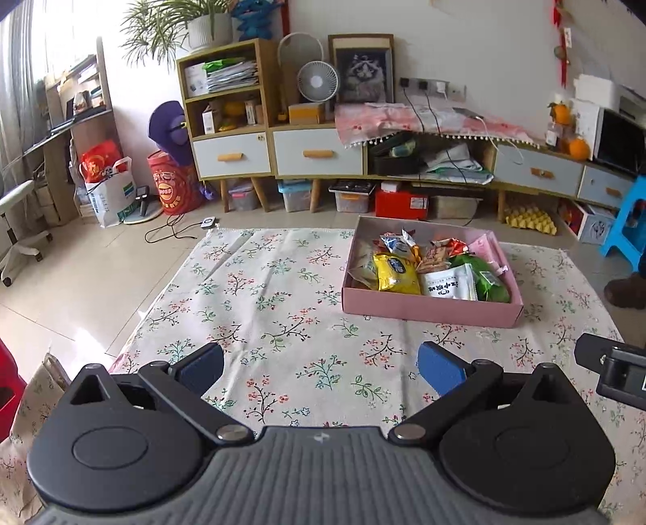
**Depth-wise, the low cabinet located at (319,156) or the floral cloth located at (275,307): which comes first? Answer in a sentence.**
Of the low cabinet located at (319,156) and the floral cloth located at (275,307), the camera is closer to the floral cloth.

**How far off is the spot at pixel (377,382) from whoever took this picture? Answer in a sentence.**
The distance between the lens and the spot at pixel (377,382) is 12.3 inches.

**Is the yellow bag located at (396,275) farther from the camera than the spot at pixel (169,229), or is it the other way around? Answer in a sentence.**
Between the yellow bag located at (396,275) and the spot at pixel (169,229), the one lying at greater depth is the spot at pixel (169,229).

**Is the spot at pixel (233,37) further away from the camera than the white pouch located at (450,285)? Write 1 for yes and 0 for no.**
1

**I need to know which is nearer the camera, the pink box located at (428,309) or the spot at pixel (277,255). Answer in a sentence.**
From the camera's viewpoint, the closer of the pink box located at (428,309) and the spot at pixel (277,255) is the pink box located at (428,309).

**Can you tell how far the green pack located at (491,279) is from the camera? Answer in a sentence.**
The green pack located at (491,279) lies at roughly 14.4 inches from the camera.

